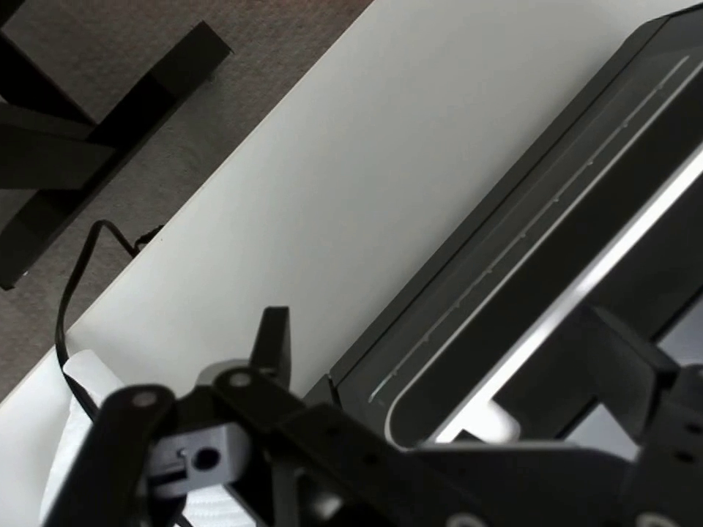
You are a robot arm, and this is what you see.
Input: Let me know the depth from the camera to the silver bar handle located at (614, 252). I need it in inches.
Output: 6.5 inches.
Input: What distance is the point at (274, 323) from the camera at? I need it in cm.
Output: 14.2 centimetres.
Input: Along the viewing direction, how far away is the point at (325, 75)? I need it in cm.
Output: 35.0 centimetres.
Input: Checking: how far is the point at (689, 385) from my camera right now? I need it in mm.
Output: 114 millimetres.
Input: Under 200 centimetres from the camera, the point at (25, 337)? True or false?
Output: True.
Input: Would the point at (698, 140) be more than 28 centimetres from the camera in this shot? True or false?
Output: False.
